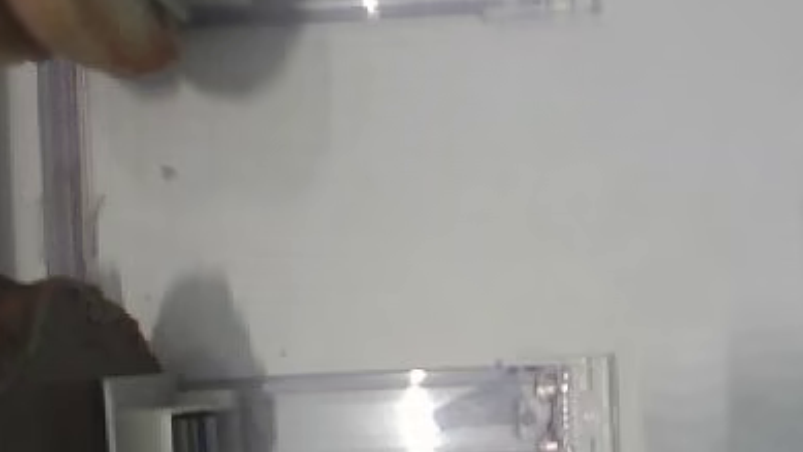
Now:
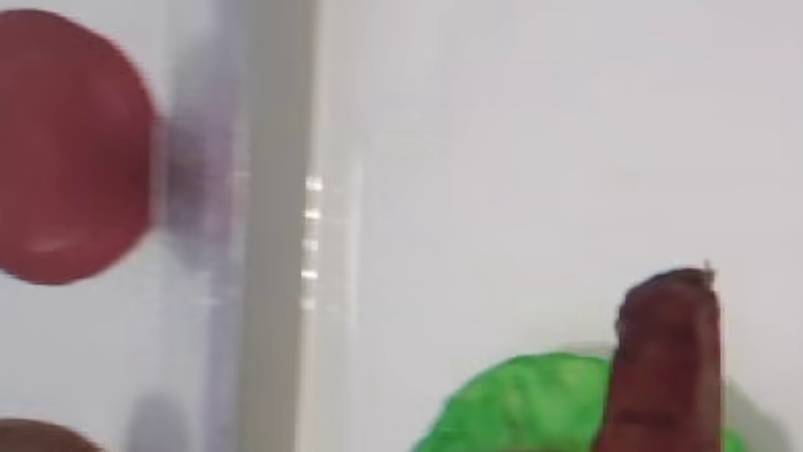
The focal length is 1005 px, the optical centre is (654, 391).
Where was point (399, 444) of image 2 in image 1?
out of view
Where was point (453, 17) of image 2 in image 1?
out of view
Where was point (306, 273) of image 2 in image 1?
out of view
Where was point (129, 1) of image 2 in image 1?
out of view
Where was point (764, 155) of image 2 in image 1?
out of view
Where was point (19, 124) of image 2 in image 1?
out of view
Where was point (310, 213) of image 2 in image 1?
out of view
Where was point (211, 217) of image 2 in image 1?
out of view
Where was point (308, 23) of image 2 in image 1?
out of view
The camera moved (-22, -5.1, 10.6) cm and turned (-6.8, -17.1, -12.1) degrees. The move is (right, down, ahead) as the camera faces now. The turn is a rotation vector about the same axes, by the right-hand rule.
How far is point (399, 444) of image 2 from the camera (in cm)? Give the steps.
Match in image 1: out of view, so can't triangulate
Depth by eye ≈ 33.6 cm
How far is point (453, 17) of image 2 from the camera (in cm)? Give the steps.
Match in image 1: out of view, so can't triangulate
Depth by eye ≈ 30.6 cm
